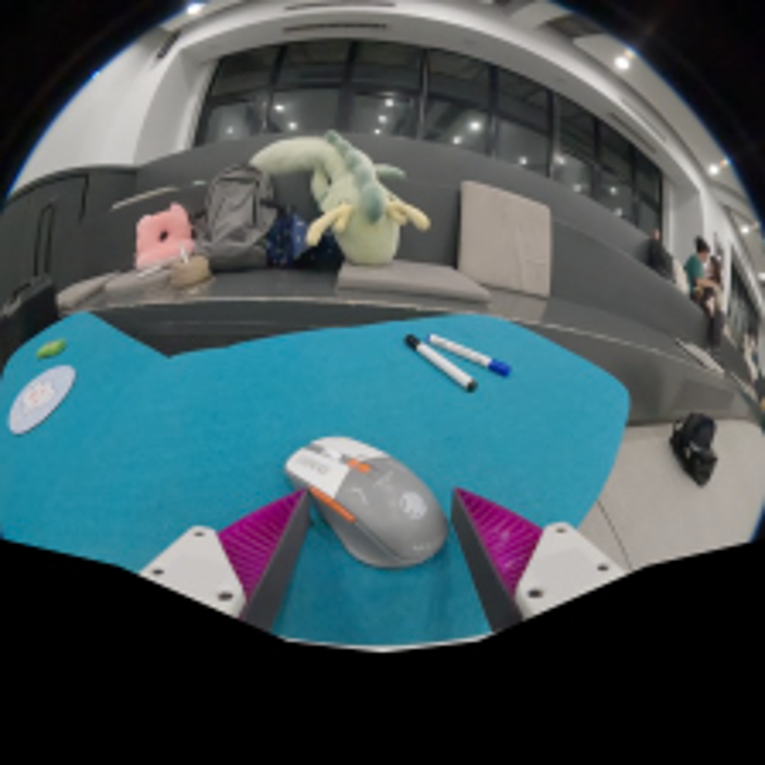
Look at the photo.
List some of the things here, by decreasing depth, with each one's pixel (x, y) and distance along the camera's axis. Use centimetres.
1. beige cushion: [503, 240], 110.8 cm
2. dark blue bag: [285, 240], 96.6 cm
3. pink plush toy: [162, 237], 91.4 cm
4. beige cushion: [401, 274], 89.5 cm
5. gray backpack: [240, 206], 89.1 cm
6. green dragon plush toy: [363, 216], 81.6 cm
7. beige cushion: [196, 271], 77.3 cm
8. blue marker: [490, 363], 42.5 cm
9. black marker: [452, 370], 38.7 cm
10. gray computer mouse: [384, 517], 15.6 cm

